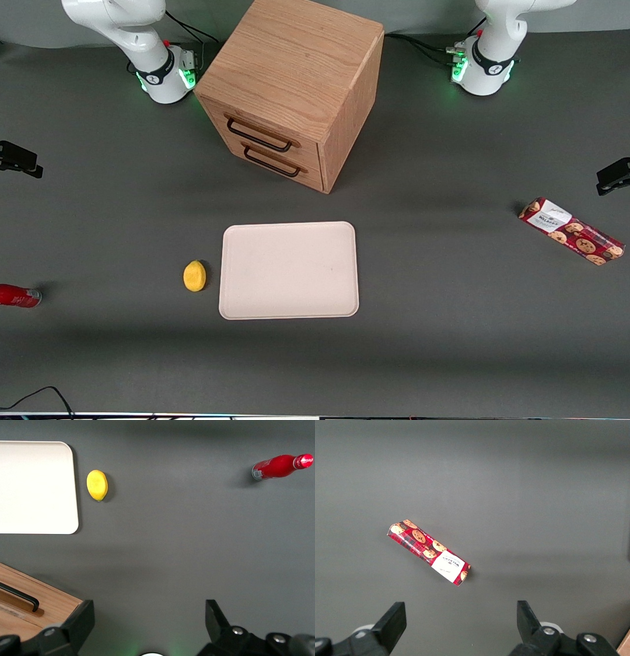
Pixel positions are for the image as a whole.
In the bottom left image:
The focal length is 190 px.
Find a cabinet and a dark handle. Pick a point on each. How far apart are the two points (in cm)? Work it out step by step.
Cabinet: pixel (44, 604), depth: about 56.0 cm
Dark handle: pixel (24, 596), depth: about 50.8 cm
Offset in the image plane: about 4.9 cm
Depth offset = 56.0 - 50.8 = 5.2 cm
Distance = sqrt(offset in the image plane^2 + depth offset^2) = sqrt(4.9^2 + 5.2^2) = 7.1 cm
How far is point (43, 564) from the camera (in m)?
0.627
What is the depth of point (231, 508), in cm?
59.1
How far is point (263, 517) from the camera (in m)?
0.598
